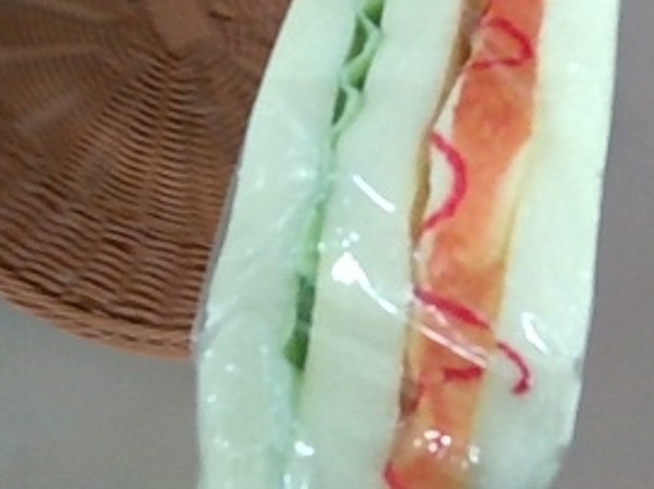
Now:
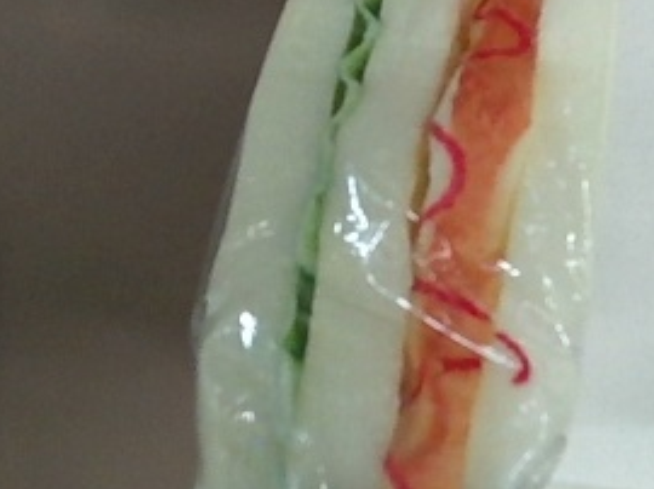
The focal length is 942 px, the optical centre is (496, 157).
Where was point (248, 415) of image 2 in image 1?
moved
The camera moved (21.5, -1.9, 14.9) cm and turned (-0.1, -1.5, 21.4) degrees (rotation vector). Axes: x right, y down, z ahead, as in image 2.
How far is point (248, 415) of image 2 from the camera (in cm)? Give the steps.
Same point in image 1: it moved, so can't triangulate
Depth by eye ≈ 11.2 cm
